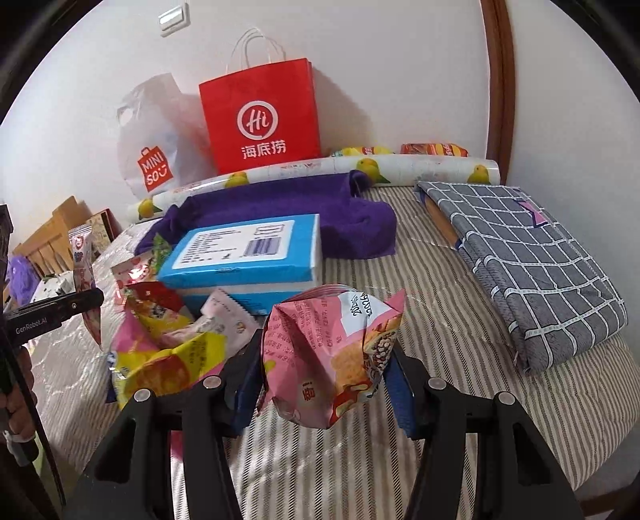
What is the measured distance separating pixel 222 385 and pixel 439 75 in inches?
26.64

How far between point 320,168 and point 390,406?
0.394m

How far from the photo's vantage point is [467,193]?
0.332m

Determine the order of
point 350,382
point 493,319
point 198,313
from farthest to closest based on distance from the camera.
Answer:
point 198,313 > point 493,319 > point 350,382

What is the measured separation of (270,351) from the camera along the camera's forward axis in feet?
0.293

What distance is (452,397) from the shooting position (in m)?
0.065

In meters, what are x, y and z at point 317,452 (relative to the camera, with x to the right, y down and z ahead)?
(-0.005, 0.116, 0.127)

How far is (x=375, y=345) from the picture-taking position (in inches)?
3.49

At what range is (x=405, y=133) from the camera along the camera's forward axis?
51.2 centimetres

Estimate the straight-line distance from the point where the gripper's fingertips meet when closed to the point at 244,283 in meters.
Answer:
0.098

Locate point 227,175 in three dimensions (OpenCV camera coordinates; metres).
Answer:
(-0.191, -0.188, 0.430)

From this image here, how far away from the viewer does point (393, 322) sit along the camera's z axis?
0.092 m

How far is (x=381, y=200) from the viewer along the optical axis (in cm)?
40.4

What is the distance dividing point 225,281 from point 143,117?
1.514 ft

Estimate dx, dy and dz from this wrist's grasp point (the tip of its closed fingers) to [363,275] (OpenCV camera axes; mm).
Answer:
(39, -32, 126)

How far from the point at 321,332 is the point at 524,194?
0.457m

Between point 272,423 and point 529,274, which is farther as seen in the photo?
point 529,274

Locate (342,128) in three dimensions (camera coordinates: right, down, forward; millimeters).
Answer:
(42, -339, 511)

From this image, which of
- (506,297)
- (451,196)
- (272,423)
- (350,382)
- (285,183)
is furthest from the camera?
(285,183)

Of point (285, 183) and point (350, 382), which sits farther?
point (285, 183)

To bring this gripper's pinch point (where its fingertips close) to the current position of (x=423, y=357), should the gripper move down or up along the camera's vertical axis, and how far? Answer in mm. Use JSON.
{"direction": "down", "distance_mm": 30}

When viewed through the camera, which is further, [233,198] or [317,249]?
[233,198]

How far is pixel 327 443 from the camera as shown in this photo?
0.132m

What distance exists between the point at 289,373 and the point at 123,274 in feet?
0.990

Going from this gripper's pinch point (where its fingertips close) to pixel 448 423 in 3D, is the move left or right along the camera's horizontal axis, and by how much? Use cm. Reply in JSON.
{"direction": "right", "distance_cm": 3.4}

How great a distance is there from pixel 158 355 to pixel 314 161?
40.3cm

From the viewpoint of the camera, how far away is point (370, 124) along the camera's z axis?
50.2 centimetres
